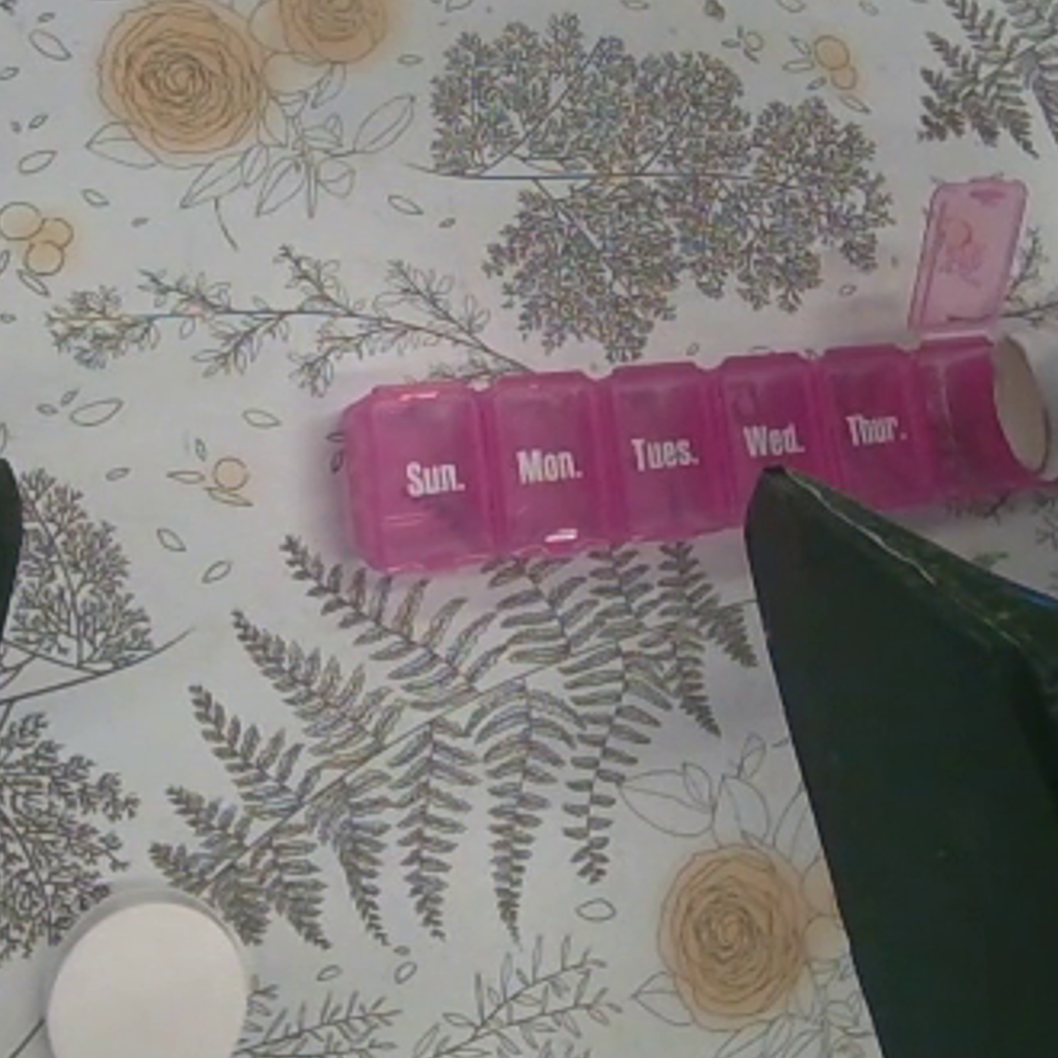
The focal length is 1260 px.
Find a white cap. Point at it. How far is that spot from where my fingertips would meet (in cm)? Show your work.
Where the fingertips would meet: at (383, 497), depth ≈ 14.9 cm
White cap: at (145, 1014), depth ≈ 24.4 cm
Forward = object depth - fingertip depth = 24.4 - 14.9 = 9.5 cm
Right of the fingertips ≈ -4.7 cm
Down from the fingertips ≈ 11.3 cm
Straight-line distance = sqrt(forward^2 + right^2 + down^2) = sqrt(9.5^2 + (-4.7)^2 + 11.3^2) = 15.5 cm
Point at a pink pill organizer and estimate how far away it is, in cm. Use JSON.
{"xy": [646, 453], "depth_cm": 28.2}
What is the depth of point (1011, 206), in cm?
34.1
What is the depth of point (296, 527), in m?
0.280
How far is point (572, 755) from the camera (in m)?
0.288
